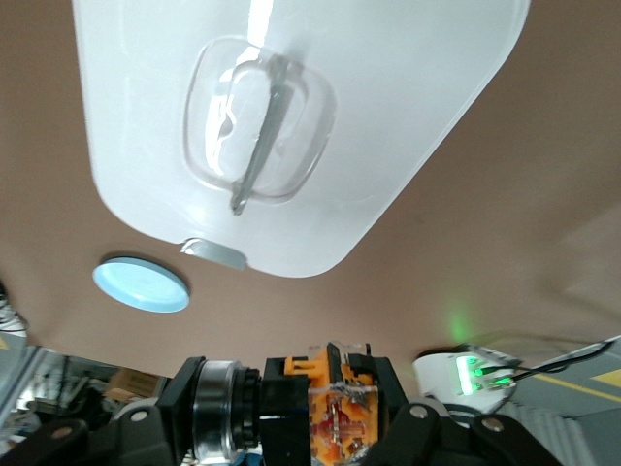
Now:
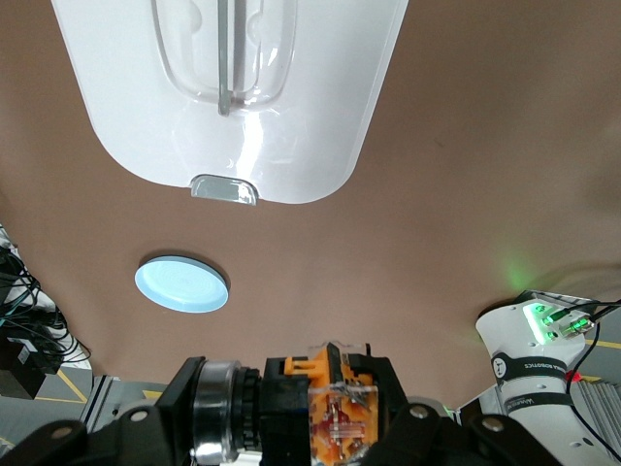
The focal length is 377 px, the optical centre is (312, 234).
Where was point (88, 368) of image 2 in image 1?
[22, 336]
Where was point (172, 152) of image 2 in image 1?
[171, 216]
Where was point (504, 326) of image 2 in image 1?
[437, 372]
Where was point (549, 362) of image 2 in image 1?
[470, 411]
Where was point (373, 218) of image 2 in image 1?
[343, 266]
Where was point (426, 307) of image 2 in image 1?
[374, 341]
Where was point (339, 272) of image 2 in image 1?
[300, 301]
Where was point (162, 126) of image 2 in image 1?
[167, 195]
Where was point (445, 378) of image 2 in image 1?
hidden
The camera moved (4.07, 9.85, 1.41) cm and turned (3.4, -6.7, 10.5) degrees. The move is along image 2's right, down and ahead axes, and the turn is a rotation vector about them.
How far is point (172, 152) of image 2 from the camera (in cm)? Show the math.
Match in image 1: (171, 216)
Lens distortion: small
With the camera's turn undone = (171, 216) rotated by (-3.4, 6.7, -10.5) degrees = (220, 260)
Parallax in y = 260 - 152 = 108 px
Pixels from centre = 260 - 234 = 26 px
Depth = (focal length · move down - pixels from centre · move ahead) / parallax = (377 · 9.85 - 26 · 1.41) / 108 = (3713.45 - 36.66) / 108 = 3676.79 / 108 = 34.0 cm
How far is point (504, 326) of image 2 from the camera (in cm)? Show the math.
Match in image 1: (437, 372)
Lens distortion: small
With the camera's turn undone = (437, 372) rotated by (-3.4, 6.7, -10.5) degrees = (519, 374)
Parallax in y = 374 - 326 = 48 px
Pixels from centre = 374 - 234 = 140 px
Depth = (focal length · move down - pixels from centre · move ahead) / parallax = (377 · 9.85 - 140 · 1.41) / 48 = (3713.45 - 197.4) / 48 = 3516.05 / 48 = 73.3 cm
